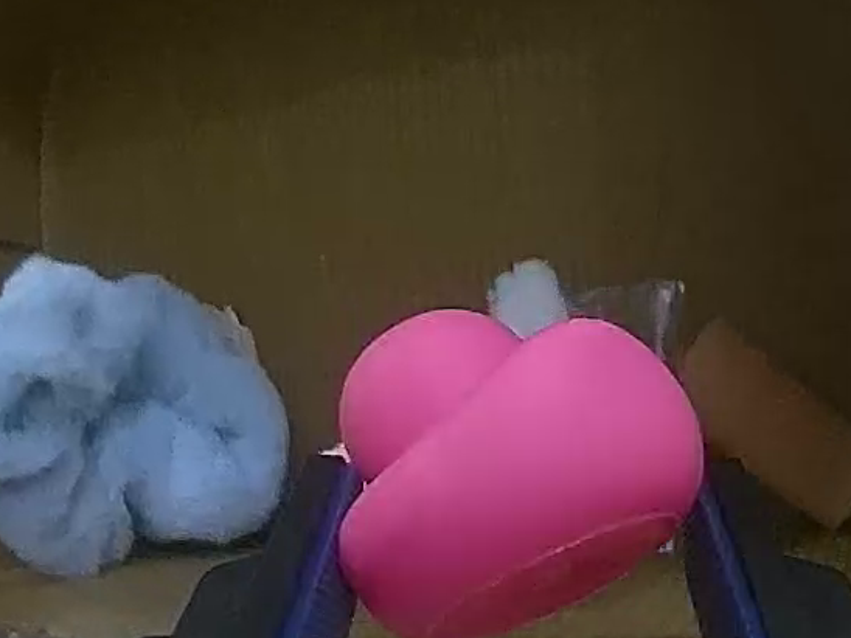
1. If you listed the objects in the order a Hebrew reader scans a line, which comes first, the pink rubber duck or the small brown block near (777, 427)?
The small brown block
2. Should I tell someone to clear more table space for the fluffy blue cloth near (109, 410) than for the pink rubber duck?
Yes
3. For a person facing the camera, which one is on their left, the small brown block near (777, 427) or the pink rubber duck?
The small brown block
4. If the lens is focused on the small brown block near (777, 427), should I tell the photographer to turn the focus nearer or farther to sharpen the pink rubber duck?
Nearer
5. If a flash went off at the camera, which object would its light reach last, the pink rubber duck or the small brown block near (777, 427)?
The small brown block
